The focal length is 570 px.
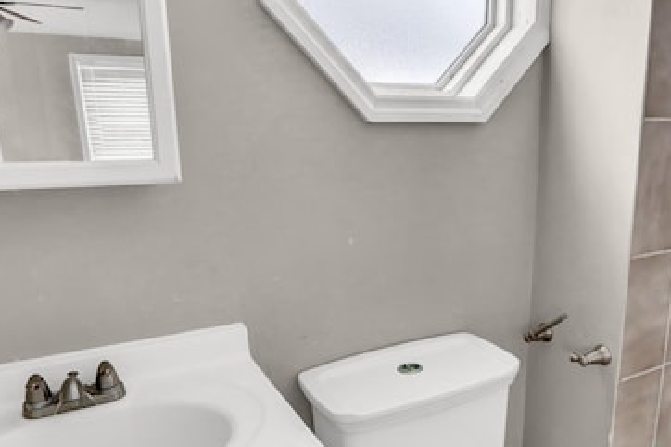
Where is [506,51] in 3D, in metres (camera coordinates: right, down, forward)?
(0.42, -0.41, 1.37)

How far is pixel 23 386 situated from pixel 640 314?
1263mm

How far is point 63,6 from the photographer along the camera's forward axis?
1002 mm

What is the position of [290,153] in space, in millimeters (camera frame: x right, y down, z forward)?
(-86, -140, 1194)

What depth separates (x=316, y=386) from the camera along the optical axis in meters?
1.20

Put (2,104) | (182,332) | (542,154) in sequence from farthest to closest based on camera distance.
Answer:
(542,154)
(182,332)
(2,104)

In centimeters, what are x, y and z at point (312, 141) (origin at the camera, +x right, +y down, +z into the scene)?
(-4, -17, 121)

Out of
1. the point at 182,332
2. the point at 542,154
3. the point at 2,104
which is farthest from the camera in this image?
the point at 542,154

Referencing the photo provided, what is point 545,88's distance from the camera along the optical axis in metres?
1.40

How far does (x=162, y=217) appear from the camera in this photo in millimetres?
1122

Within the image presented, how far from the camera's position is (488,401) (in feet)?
3.98

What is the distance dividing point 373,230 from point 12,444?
760 millimetres

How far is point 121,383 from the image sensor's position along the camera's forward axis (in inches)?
42.7

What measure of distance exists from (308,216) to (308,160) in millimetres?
116

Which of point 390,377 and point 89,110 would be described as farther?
point 390,377

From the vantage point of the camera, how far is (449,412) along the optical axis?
46.2 inches

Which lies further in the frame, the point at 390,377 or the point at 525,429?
the point at 525,429

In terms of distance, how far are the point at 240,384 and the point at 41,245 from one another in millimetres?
416

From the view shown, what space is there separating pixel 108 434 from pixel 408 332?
678 mm

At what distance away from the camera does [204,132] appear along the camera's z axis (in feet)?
3.69

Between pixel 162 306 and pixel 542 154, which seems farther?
pixel 542 154

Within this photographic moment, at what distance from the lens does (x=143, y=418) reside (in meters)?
1.04

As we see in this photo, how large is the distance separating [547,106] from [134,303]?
3.43 ft
